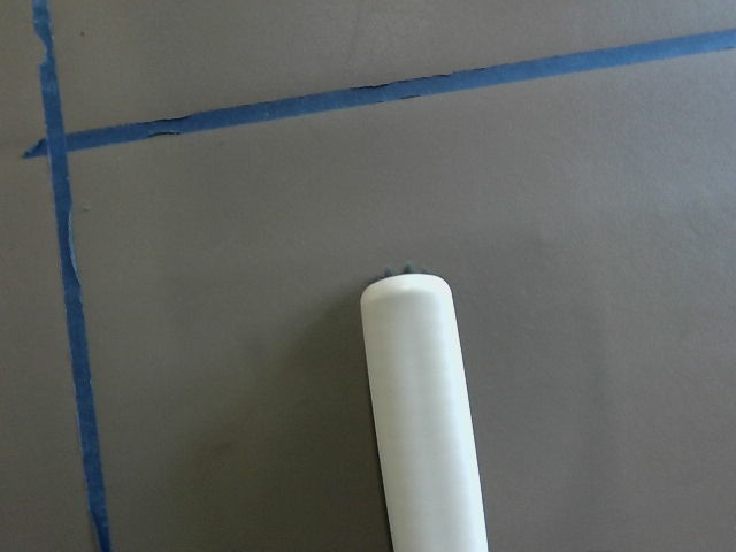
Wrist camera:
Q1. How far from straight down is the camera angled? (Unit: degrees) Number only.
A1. 3

